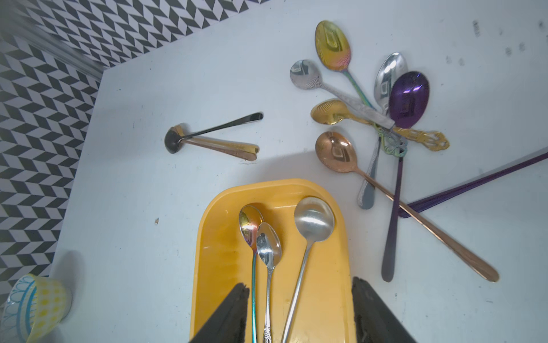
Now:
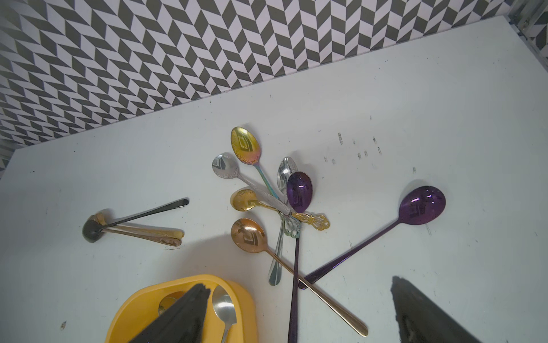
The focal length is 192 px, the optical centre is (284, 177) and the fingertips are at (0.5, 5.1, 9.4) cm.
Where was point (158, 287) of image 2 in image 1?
[245, 188]
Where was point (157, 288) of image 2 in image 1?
[244, 189]
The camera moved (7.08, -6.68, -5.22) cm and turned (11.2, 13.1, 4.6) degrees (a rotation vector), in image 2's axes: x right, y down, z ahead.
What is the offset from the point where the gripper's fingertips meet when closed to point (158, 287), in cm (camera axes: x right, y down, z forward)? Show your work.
Match in image 1: (245, 188)
Lens distortion: small, but non-square pixels can throw off triangulation
Estimated depth ≈ 22.0 cm
Right of the camera ≈ -14.6 cm
Down from the camera ≈ 11.7 cm
Offset = (right, down, depth) - fingertips = (-14.6, 11.7, 22.0) - (0.5, 5.1, 9.4) = (-15.1, 6.6, 12.6) cm
Would closing now pinch that exact spot? no
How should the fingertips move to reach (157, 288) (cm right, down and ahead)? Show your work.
Match in image 1: (244, 189)
Lens distortion: small, but non-square pixels can throw off triangulation
Estimated depth ≈ 22.1 cm
Right of the camera ≈ -14.8 cm
Down from the camera ≈ 11.9 cm
Offset = (right, down, depth) - fingertips = (-14.8, 11.9, 22.1) - (0.5, 5.1, 9.4) = (-15.3, 6.8, 12.7) cm
Would closing now pinch that exact spot? no
